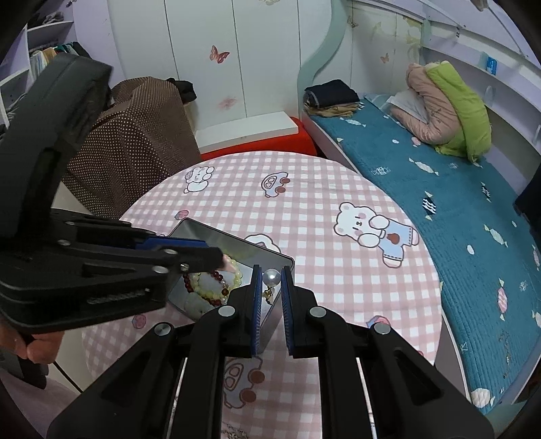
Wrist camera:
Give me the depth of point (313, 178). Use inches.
14.1 in.
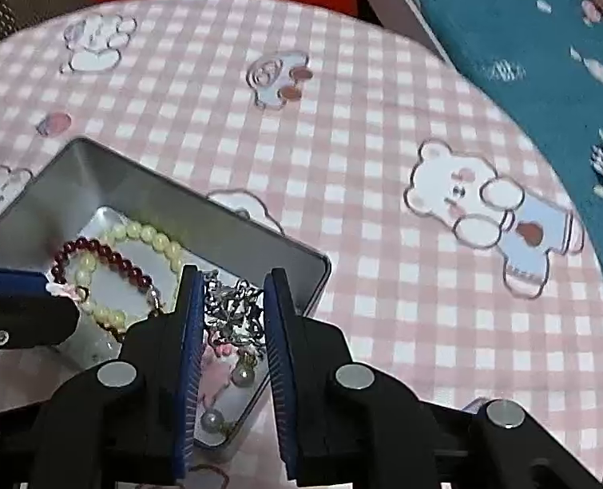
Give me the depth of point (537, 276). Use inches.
11.4 in.
